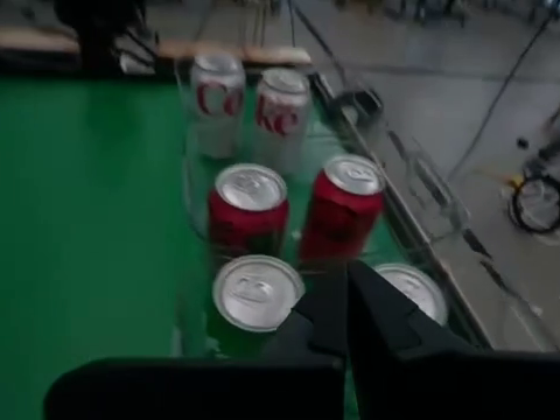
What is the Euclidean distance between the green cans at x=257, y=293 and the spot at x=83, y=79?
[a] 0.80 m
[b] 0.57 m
b

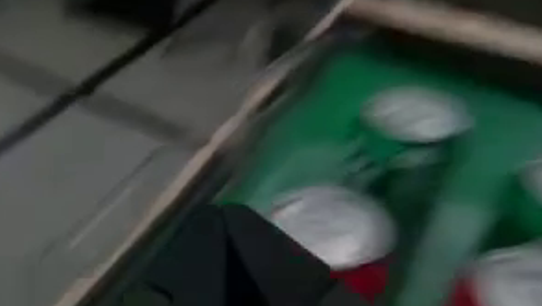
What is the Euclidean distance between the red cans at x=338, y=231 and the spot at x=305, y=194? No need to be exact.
0.03 m

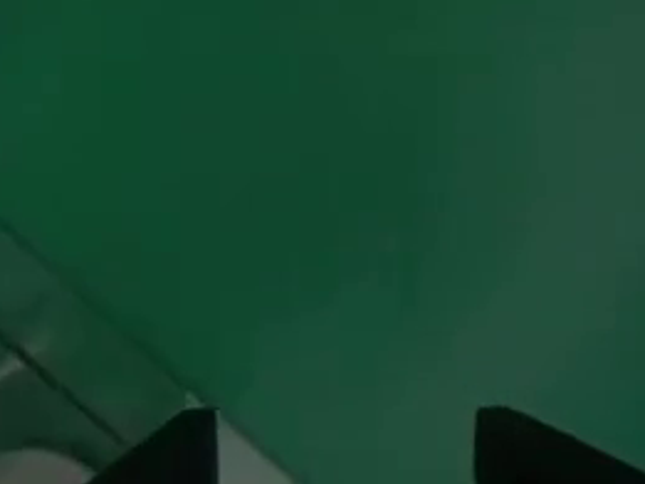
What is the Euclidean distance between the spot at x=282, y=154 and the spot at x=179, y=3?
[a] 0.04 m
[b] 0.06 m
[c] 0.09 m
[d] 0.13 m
b

